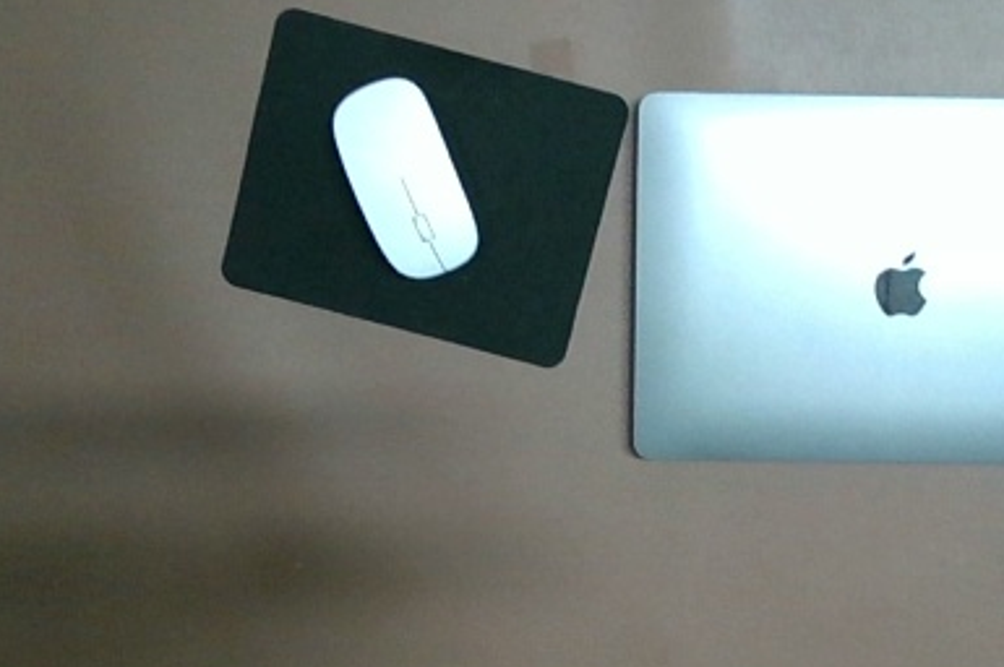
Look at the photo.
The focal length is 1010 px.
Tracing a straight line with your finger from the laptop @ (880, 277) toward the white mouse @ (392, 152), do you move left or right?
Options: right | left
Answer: left
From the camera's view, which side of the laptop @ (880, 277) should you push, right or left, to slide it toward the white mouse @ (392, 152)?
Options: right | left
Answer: right
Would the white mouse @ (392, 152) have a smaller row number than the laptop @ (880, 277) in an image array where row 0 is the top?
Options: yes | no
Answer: yes
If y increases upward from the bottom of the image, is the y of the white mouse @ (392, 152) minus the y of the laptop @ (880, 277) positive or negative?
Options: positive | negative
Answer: positive
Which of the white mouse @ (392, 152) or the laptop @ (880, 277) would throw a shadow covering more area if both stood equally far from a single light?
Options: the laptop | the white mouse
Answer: the laptop
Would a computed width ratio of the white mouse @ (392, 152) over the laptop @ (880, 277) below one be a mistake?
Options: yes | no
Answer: no
